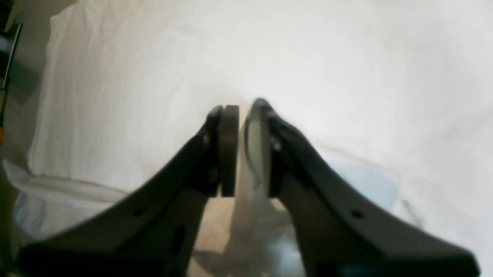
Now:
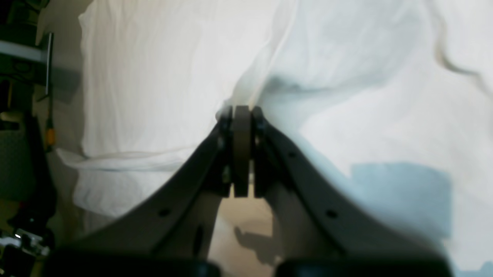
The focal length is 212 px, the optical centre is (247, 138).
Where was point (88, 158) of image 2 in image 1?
[34, 176]
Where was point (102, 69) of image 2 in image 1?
[67, 81]
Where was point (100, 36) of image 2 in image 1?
[70, 45]
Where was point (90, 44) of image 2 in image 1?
[57, 49]
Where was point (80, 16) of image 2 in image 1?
[52, 17]
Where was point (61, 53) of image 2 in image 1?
[22, 47]
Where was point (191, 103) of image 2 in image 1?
[158, 146]
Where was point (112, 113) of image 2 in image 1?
[70, 131]
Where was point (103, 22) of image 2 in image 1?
[76, 31]
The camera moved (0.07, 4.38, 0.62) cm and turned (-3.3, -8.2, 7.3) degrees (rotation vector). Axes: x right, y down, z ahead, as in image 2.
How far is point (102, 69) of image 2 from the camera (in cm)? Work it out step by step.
Match in image 1: (67, 81)
Lens distortion: small
Without the rotation = (67, 81) rotated by (3.3, 8.2, -7.3) degrees = (106, 94)
Parallax in y = 94 − 69 = 25 px
Pixels from centre = 94 − 138 = -44 px
Depth = (focal length × move down − pixels from centre × move ahead) ÷ parallax = (212 × 4.38 − (-44) × 0.62) ÷ 25 = (928.56 − (-27.28)) ÷ 25 = 955.84 ÷ 25 = 38.2 cm
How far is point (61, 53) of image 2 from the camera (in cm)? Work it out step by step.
Match in image 1: (22, 47)
Lens distortion: too large to triangulate
Estimated depth ≈ 56.5 cm
